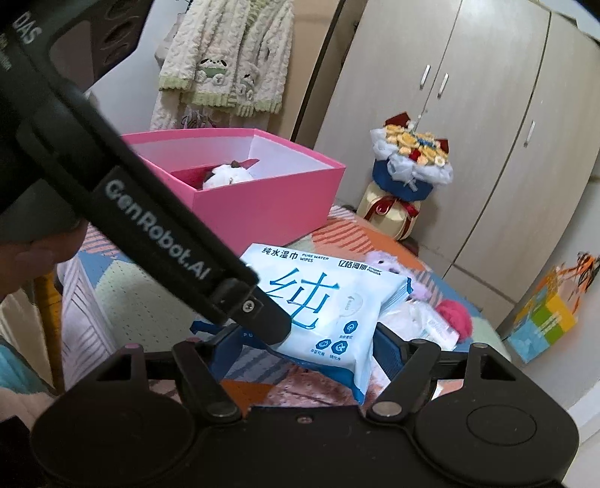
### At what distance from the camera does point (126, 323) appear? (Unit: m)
0.207 metres

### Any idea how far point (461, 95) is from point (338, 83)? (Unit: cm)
46.9 centimetres

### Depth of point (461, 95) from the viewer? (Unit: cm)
73.0 centimetres

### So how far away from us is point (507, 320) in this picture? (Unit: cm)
92.5 centimetres

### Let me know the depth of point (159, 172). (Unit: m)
0.217 metres

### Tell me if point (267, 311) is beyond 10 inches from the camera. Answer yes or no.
no

